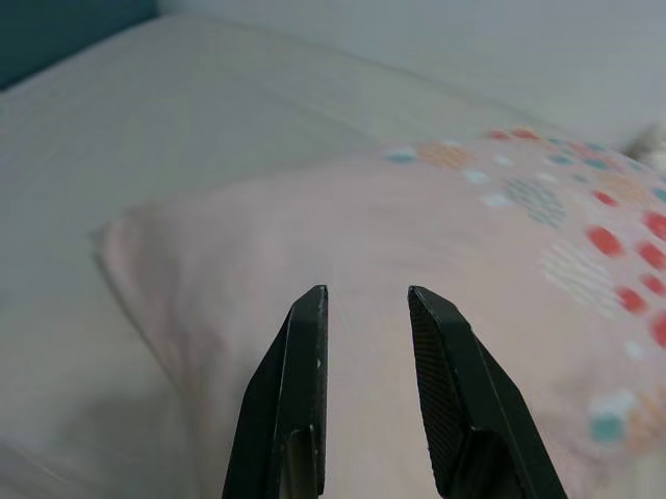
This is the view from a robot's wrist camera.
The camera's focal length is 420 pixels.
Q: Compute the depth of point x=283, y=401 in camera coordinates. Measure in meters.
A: 0.071 meters.
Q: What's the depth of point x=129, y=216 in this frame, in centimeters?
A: 40.3 centimeters.
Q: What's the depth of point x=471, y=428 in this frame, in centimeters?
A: 6.8 centimeters.
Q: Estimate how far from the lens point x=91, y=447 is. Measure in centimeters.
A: 34.2 centimeters.
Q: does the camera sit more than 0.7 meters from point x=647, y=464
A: No.
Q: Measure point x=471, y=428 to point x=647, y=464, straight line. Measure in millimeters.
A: 309 millimeters.
